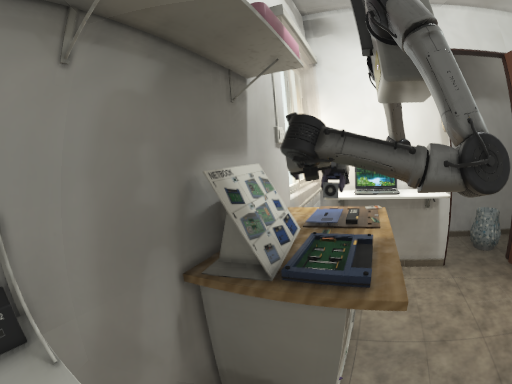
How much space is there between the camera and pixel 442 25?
1.493m

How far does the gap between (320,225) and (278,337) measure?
1.615 ft

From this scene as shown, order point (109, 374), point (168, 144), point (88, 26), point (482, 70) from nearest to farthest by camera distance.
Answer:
point (88, 26)
point (109, 374)
point (168, 144)
point (482, 70)

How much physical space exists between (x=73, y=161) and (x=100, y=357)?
399mm

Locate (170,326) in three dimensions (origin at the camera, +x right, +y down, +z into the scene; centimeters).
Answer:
(-22.6, 35.6, 56.4)

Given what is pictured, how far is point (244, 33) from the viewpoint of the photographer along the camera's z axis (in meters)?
0.576

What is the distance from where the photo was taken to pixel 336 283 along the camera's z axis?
49.8 centimetres

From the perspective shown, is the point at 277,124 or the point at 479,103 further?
the point at 479,103

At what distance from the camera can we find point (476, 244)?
76.85 inches

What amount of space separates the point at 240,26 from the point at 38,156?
54.0cm

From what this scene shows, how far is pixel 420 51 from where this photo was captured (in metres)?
0.329

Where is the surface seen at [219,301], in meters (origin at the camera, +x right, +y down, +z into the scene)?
(-0.102, 0.306, 0.643)

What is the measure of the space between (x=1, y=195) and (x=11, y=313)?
17.9 cm

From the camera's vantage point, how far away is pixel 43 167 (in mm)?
308

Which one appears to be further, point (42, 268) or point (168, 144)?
point (168, 144)

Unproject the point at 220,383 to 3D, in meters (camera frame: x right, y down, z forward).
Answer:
(-0.135, 0.728, 0.742)

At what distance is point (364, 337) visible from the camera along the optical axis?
4.031 ft

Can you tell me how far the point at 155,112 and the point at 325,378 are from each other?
2.739 feet

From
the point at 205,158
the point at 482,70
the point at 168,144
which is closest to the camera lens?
the point at 168,144

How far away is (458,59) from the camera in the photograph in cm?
208.1

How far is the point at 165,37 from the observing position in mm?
536

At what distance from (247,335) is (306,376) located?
0.705 ft

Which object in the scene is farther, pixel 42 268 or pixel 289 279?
pixel 289 279
